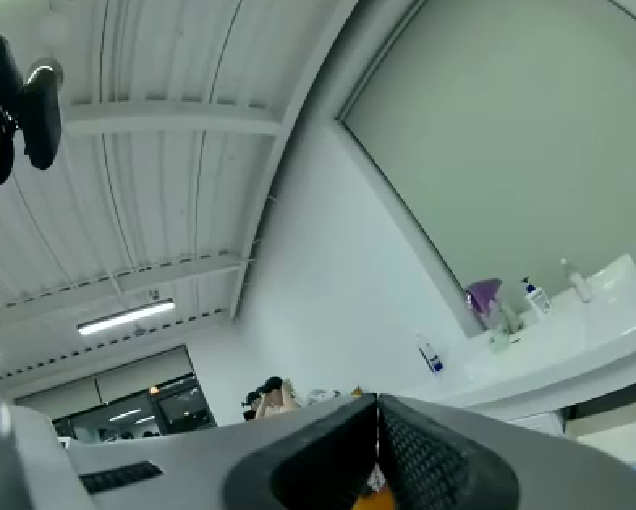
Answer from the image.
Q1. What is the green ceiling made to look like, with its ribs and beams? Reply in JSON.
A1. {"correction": "The ceiling is white, not green", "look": "ribbed panels with beams across them"}

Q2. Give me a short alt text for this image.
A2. A tilted view from behind a dark gripper shows a white counter with bottles below a large mirror-like panel, under a white ribbed ceiling.

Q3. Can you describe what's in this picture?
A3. It is a wide, tilted view of a white room with a lit ceiling lamp, bottles and a purple item on a white counter at the right, someone partly visible in the background, and dark gripper jaws at the bottom.

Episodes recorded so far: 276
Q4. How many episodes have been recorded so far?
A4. So far, 276 episodes have been recorded.

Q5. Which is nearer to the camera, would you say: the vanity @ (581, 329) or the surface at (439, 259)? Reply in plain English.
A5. The vanity @ (581, 329) is nearer the lens.

